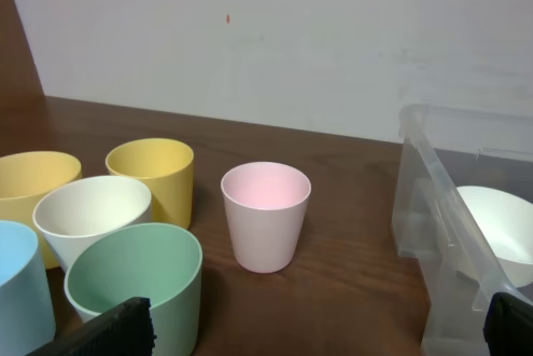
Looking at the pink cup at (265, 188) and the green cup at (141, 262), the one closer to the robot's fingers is the green cup.
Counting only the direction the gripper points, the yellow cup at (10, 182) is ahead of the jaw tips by 8.0 inches.
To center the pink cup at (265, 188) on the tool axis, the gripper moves 1.8 inches to the left and 3.0 inches down.
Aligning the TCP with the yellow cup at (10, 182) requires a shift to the left.
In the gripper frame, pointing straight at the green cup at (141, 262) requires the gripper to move down.
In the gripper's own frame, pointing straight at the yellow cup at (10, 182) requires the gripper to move down.
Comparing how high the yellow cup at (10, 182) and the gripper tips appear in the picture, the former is higher.
